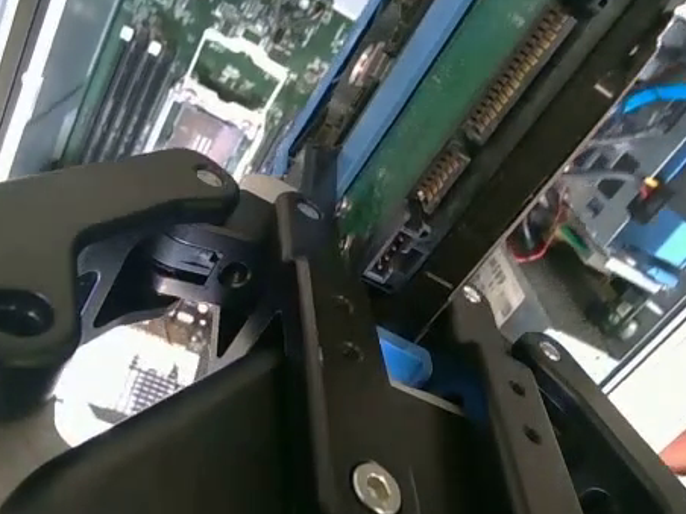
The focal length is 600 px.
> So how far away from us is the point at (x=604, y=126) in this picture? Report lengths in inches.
16.0 in
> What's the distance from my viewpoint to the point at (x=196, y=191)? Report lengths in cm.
10.2 cm
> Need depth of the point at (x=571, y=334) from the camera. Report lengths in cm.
39.6 cm
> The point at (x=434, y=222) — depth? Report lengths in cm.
11.3 cm
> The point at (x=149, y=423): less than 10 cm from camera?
yes
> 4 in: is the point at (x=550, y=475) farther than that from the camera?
no
